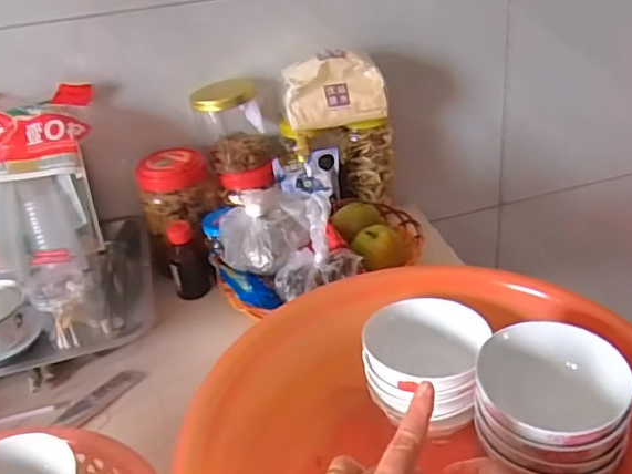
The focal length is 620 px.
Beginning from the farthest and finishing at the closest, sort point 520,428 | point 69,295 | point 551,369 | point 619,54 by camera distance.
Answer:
point 619,54, point 69,295, point 551,369, point 520,428

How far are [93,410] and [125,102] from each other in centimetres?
39.8

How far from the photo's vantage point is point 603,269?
1223 mm

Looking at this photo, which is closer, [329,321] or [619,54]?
[329,321]

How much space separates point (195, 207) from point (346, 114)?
0.231m

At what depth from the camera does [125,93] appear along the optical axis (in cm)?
83.0

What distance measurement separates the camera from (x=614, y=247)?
3.974 ft

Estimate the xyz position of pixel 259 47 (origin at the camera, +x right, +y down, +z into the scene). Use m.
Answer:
(-0.074, -0.251, 0.831)

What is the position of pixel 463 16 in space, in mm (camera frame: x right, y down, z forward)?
(216, -324, 901)

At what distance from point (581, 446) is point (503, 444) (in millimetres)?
59

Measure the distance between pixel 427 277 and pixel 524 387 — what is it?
0.143 m

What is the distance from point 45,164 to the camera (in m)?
0.745

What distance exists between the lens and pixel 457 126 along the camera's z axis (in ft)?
3.207

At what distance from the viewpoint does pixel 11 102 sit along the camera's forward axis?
79.6cm

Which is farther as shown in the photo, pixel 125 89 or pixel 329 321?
pixel 125 89

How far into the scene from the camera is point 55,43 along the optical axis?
0.771 m

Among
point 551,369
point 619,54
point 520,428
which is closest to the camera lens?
point 520,428

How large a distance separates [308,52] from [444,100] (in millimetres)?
233

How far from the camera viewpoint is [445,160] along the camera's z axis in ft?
3.247

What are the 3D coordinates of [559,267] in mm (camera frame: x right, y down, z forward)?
(479, 60, 1197)

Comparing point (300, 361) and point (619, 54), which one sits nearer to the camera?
point (300, 361)

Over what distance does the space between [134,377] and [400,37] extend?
0.583 m

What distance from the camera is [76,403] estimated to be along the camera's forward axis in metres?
0.678
